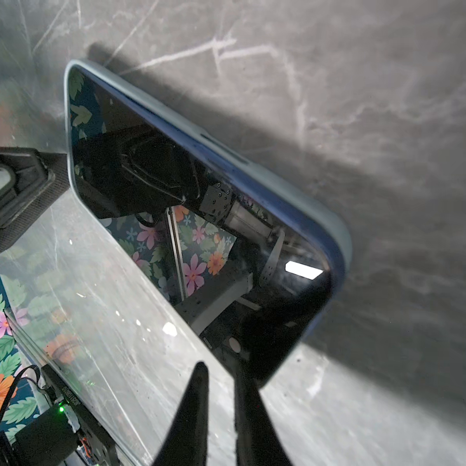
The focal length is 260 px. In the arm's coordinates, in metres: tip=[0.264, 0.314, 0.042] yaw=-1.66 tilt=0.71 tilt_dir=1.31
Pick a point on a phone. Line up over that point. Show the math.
Phone: pixel (171, 225)
Spot straight below the gripper: (240, 346)
Gap right in the picture ≈ -0.041 m
Gap up in the picture ≈ 0.039 m
Picture right, in the arm's axes = (cos(yaw), sin(yaw)) = (cos(-1.66), sin(-1.66)) = (-0.089, -0.996)
Picture up, in the arm's axes = (-sin(yaw), cos(yaw)) = (0.996, -0.089)
Move = gap right * picture right + gap up * picture up = -0.041 * (-0.089, -0.996) + 0.039 * (0.996, -0.089) = (0.042, 0.037) m
Goal = tip + move = (0.264, 0.314) + (0.042, 0.037) = (0.306, 0.351) m
Distance to move = sqrt(0.042^2 + 0.037^2) = 0.056 m
Lined up before moving (within 0.02 m)? 0.056 >= 0.02, so no
